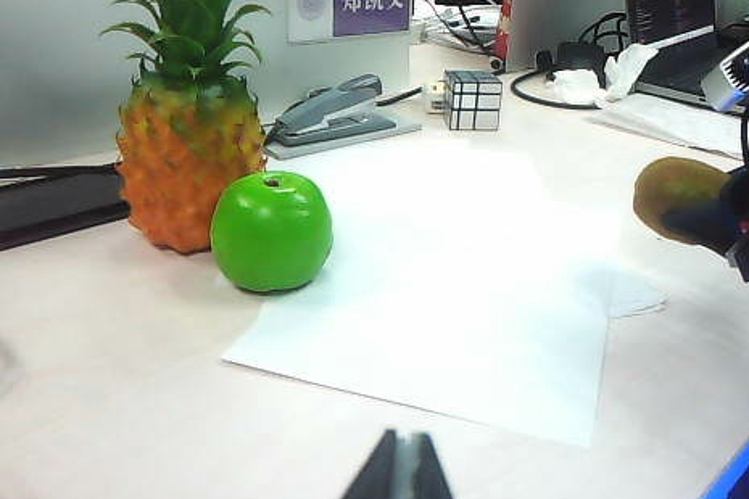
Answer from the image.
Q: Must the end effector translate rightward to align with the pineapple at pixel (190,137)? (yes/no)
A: no
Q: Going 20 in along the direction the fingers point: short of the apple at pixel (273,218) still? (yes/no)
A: no
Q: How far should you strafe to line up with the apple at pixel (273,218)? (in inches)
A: left: 4.8 in
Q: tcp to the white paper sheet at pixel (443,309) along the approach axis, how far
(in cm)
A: 30.3 cm
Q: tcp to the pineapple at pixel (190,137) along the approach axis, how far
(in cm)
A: 36.3 cm
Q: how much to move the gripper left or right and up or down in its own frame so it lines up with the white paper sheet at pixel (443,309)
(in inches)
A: left: 0.6 in and down: 9.5 in
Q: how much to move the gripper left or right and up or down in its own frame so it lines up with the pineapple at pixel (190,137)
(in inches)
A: left: 7.3 in and down: 5.8 in
